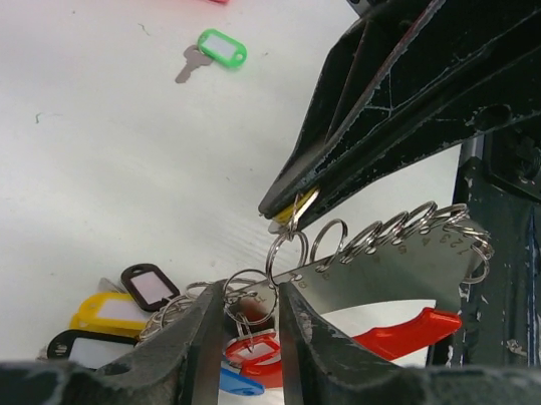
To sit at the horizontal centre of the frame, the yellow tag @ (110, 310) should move right.
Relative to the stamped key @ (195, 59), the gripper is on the right.
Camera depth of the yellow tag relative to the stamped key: closer.
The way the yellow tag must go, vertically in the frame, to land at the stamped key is up.
